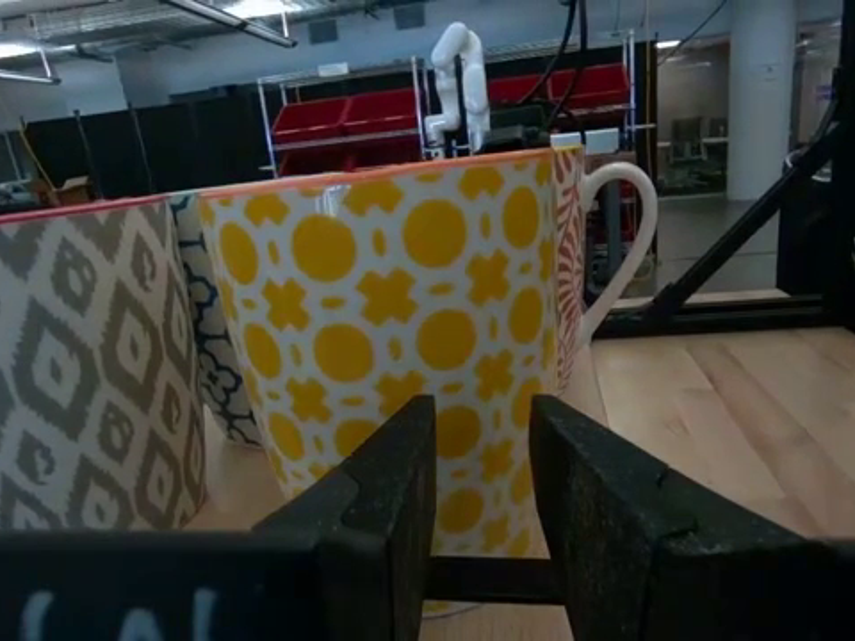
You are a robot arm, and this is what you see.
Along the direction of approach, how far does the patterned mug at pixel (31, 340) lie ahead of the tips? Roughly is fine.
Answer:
3 cm.
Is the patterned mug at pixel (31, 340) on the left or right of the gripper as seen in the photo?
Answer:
Left.
